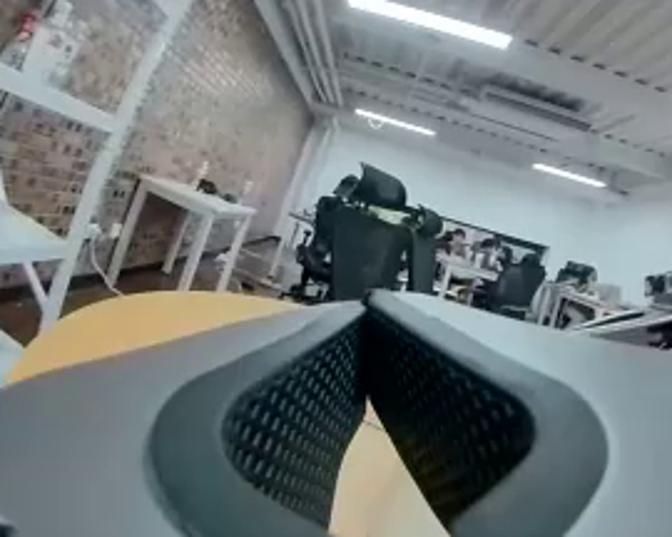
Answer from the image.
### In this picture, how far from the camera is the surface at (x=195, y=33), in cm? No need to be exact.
about 192 cm

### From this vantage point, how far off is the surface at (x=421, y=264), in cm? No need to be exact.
about 208 cm

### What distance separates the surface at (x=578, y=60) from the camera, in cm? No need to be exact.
about 255 cm

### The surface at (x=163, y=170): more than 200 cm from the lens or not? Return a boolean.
true

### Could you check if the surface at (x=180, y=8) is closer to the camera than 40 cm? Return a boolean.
false

